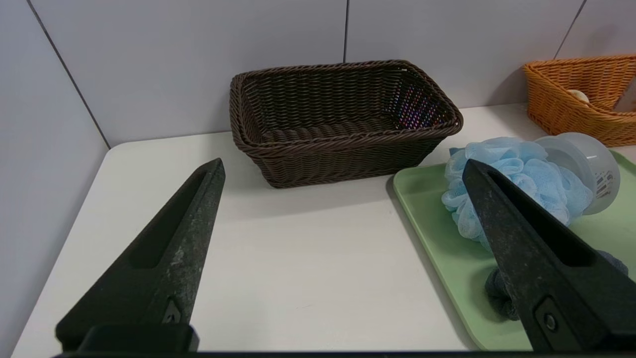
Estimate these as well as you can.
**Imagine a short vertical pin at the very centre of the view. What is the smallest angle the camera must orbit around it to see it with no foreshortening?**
~43°

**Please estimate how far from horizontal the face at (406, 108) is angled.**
~77°

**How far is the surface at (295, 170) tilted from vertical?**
~18°

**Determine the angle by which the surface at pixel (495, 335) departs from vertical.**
~89°

